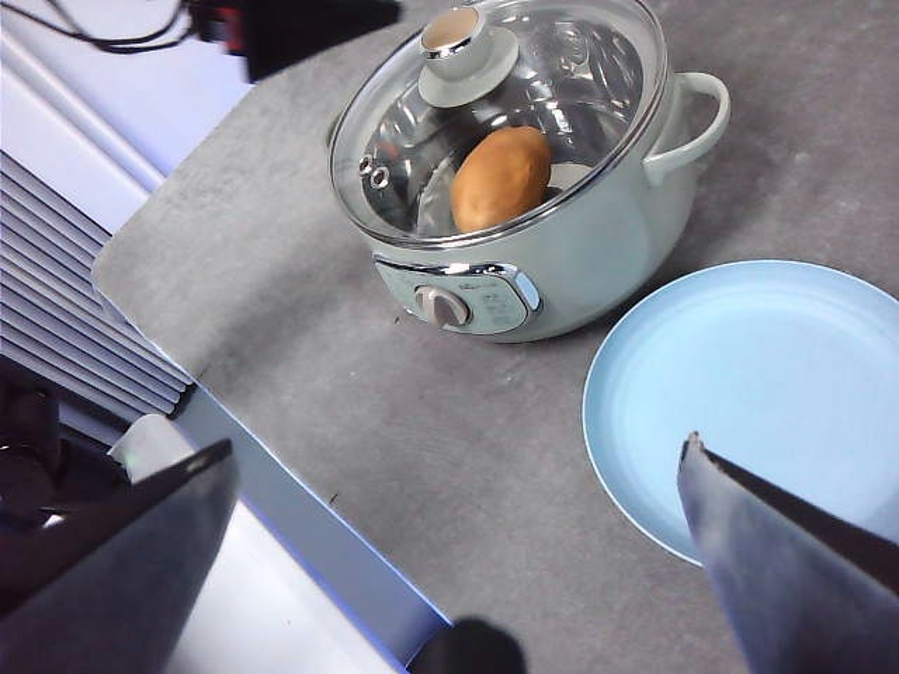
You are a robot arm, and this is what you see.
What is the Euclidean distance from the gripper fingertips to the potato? 33.6 centimetres
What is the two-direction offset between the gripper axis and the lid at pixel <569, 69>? Right by 8.3 centimetres, up by 8.6 centimetres
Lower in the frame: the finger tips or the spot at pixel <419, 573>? The spot at pixel <419, 573>
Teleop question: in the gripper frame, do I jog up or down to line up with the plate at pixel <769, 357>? Down
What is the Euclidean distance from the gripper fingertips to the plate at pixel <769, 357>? 33.1 centimetres
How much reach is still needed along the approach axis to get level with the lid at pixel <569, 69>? 40.6 centimetres
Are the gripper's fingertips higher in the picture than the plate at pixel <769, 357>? No
